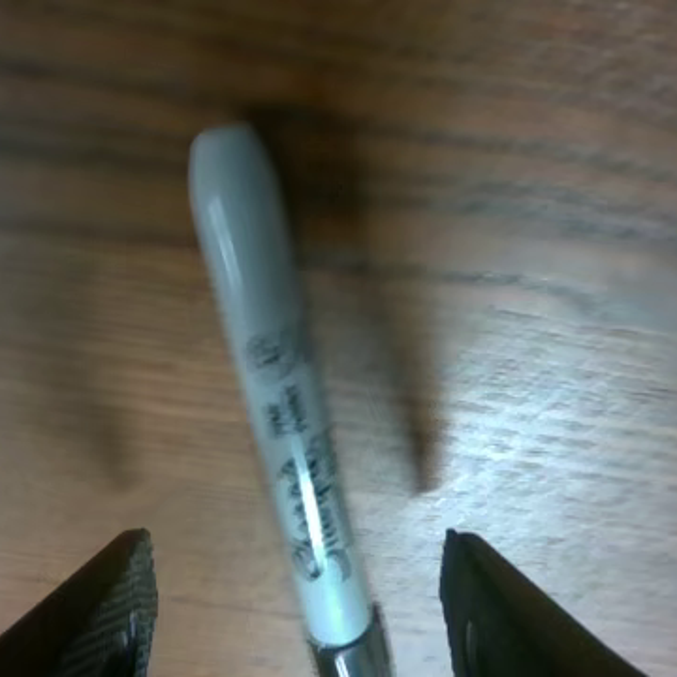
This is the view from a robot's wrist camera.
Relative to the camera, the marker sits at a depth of 86 mm.
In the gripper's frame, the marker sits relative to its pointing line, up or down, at 25 mm up.
